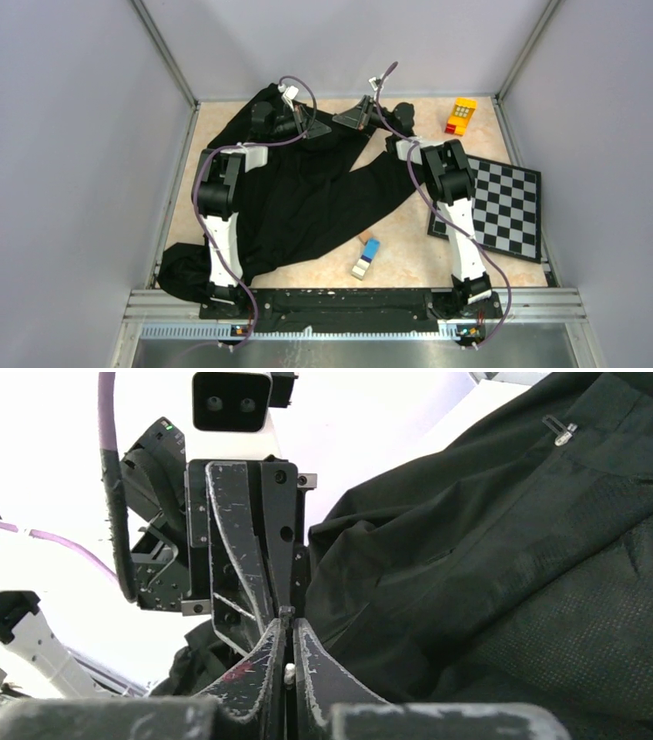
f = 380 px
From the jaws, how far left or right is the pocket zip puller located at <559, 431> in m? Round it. 0.22 m right
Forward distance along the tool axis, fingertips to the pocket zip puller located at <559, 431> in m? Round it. 0.21 m
